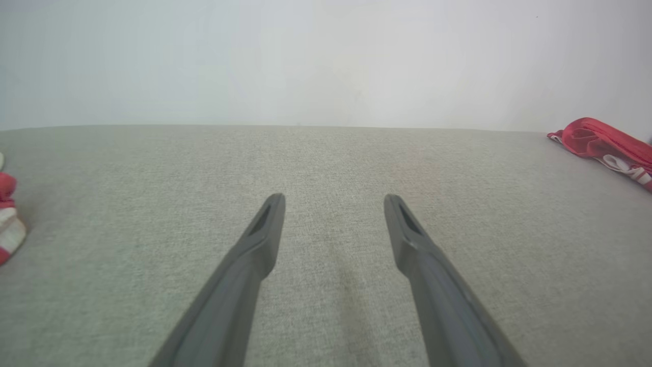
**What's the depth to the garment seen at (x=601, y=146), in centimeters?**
34.1

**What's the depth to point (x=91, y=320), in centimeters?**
10.7

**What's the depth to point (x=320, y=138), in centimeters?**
29.7

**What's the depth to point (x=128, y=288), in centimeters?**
12.1

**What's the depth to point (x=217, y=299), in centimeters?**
6.2

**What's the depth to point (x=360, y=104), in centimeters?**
52.9

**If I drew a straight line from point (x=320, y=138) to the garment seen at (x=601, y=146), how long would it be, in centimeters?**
41.4

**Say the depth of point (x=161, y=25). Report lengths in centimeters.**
37.2

